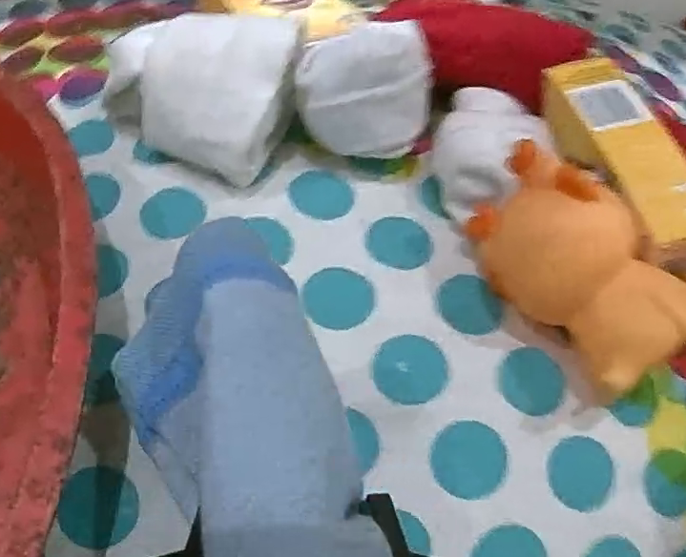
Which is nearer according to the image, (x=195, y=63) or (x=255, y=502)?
(x=255, y=502)

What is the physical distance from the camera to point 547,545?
153mm

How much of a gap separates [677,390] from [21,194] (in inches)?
10.28

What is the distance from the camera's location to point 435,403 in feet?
0.579

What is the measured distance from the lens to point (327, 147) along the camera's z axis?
219 mm

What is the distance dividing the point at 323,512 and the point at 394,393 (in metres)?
0.090

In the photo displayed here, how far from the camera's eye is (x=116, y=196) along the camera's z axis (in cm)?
21.1

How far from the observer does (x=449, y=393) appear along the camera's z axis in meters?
0.179

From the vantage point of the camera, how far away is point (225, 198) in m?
0.215

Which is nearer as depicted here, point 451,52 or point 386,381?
point 386,381

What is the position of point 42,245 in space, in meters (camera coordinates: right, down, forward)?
(-0.107, -0.014, 0.191)

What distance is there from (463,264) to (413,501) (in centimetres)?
8.9

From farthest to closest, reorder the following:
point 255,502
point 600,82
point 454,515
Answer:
point 600,82 → point 454,515 → point 255,502

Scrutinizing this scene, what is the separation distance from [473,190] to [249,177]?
8.1 cm

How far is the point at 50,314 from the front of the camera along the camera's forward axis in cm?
17.7

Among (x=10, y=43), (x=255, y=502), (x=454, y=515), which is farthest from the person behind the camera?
(x=10, y=43)

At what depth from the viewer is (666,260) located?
0.167m

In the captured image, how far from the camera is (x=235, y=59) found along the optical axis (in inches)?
7.66

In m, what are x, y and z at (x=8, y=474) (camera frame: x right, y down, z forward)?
(-0.098, 0.056, 0.144)

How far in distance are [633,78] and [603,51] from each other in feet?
0.091

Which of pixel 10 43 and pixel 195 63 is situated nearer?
pixel 195 63

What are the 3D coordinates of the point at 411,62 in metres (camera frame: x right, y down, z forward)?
(0.026, -0.081, 0.207)

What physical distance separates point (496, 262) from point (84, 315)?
0.419 ft
